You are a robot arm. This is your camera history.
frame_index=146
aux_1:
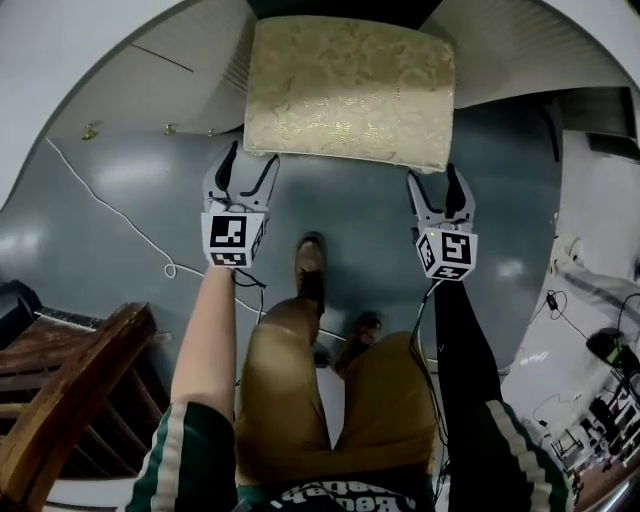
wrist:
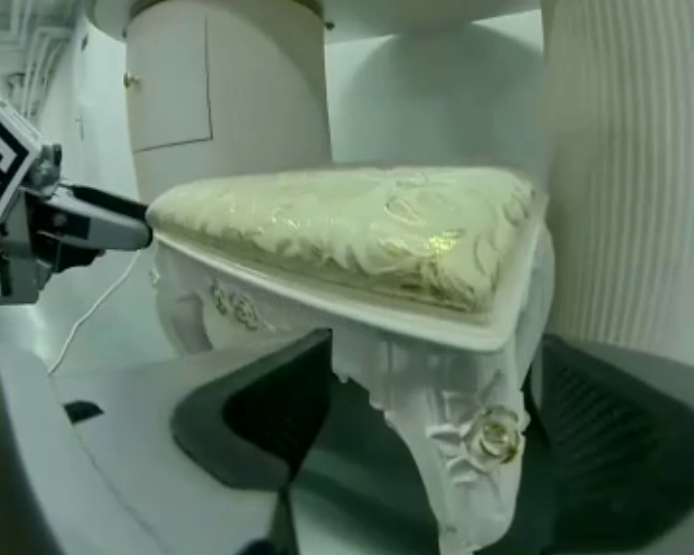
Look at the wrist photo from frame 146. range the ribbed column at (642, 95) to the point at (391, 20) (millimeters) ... 580
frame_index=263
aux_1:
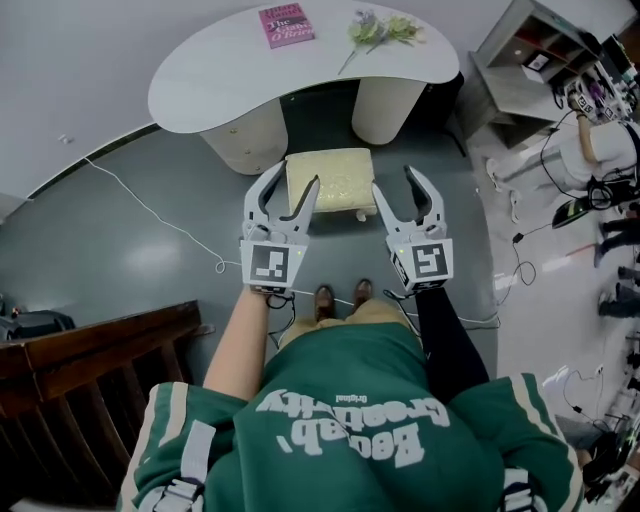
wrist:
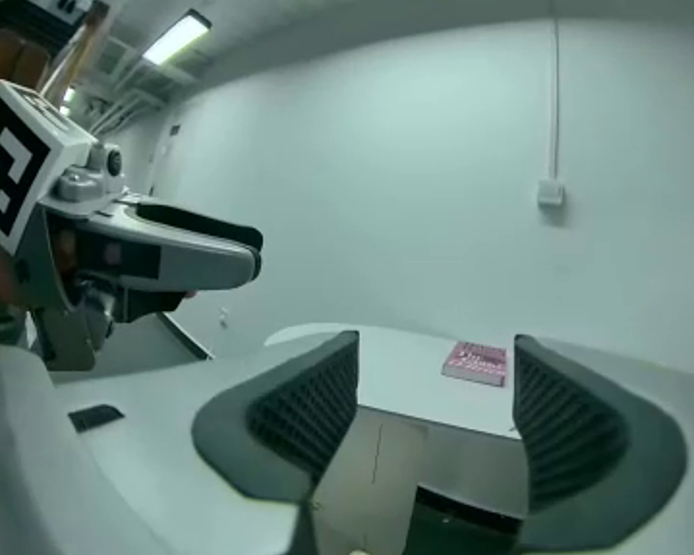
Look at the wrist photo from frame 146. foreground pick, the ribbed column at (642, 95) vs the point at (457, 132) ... ribbed column at (642, 95)
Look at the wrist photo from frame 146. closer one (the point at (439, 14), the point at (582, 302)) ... point at (582, 302)
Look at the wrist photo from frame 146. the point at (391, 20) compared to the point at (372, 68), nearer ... point at (391, 20)
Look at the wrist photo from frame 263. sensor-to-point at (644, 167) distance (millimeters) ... 575
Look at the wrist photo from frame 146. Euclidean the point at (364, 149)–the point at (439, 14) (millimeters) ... 416
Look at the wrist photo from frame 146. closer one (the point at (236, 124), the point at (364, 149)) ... point at (236, 124)
